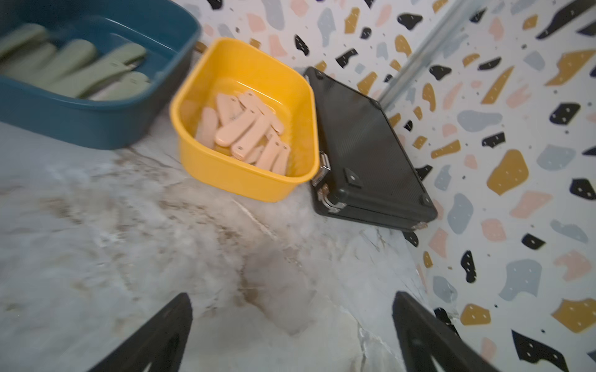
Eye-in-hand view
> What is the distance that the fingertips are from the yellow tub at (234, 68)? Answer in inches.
14.0
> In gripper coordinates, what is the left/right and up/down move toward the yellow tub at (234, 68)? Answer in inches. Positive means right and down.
[-4.0, -3.7]
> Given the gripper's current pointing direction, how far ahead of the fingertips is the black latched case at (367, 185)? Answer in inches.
7.5
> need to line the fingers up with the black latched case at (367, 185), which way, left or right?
right
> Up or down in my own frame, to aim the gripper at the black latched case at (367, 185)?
down
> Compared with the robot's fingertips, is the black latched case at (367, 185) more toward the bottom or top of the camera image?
top
